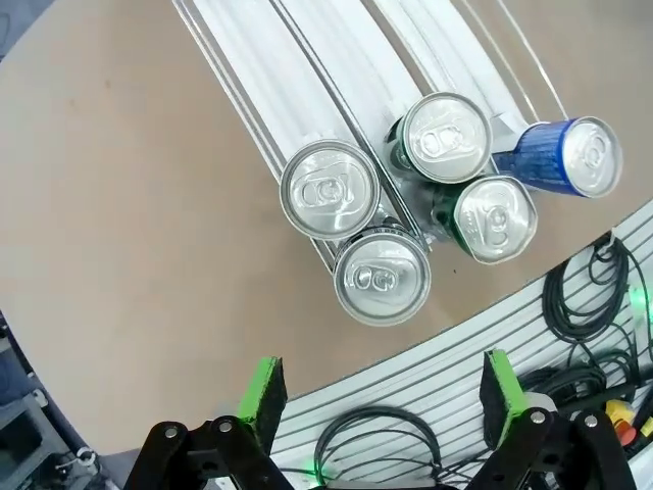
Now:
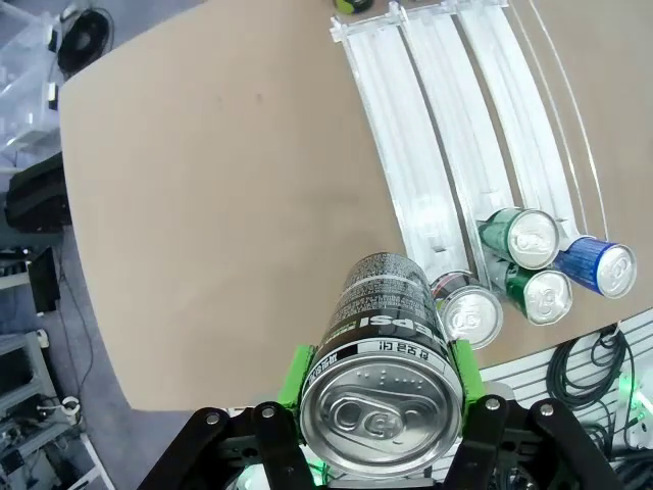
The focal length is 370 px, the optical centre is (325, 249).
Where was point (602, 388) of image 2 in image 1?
[612, 308]
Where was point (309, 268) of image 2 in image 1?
[204, 260]
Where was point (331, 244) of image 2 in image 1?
[219, 224]
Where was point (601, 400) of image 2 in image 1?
[614, 322]
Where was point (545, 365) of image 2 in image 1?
[537, 300]
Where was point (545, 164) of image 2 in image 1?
[460, 53]
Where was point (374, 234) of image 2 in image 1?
[265, 197]
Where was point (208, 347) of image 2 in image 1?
[136, 376]
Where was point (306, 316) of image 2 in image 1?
[219, 317]
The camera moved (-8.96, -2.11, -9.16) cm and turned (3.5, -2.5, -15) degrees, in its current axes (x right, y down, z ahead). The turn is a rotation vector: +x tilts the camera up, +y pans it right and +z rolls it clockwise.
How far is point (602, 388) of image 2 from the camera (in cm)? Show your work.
Match in image 1: (612, 308)
Lens distortion: too large to triangulate
Estimated depth ≈ 54.2 cm
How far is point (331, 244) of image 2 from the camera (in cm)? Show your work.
Match in image 1: (219, 224)
Lens distortion: small
Without the rotation = (219, 224) rotated by (-3.5, 2.5, 15) degrees = (243, 222)
Disparity in x = 243 - 331 = -88 px
Pixels from centre = 243 - 325 = -82 px
Depth = (focal length * move right - pixels from centre * move ahead) / disparity = (370 * (-8.96) - (-82) * (-9.16)) / (-88) = (-3315.2 - 751.12) / (-88) = -4066.32 / (-88) = 46.2 cm
